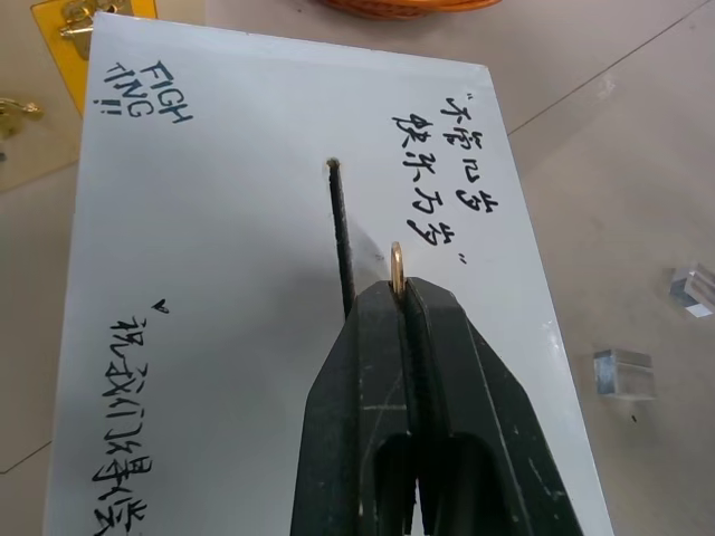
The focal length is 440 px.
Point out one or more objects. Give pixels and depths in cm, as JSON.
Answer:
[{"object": "coin", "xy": [396, 264], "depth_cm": 10.4}]

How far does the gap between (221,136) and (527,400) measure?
0.10 metres

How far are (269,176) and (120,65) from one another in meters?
0.05

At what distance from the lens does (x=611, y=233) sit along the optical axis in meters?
0.34

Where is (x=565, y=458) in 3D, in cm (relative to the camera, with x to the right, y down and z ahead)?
(5.4, 5.0, 11.5)

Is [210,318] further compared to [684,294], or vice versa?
[684,294]

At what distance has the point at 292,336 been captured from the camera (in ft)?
0.34

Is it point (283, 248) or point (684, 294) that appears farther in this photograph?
point (684, 294)

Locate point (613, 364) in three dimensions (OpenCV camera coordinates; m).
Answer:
(0.171, 0.064, 0.295)

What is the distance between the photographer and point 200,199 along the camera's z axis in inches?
4.57

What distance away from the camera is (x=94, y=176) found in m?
0.11

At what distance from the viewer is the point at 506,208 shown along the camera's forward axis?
0.470 feet

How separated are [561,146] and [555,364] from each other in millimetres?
287

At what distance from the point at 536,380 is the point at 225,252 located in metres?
0.09

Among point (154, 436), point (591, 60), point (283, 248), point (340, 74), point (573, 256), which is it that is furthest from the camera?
point (591, 60)

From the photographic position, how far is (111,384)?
0.306 ft

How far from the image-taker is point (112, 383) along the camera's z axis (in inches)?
3.68

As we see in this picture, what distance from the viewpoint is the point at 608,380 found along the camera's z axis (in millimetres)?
289
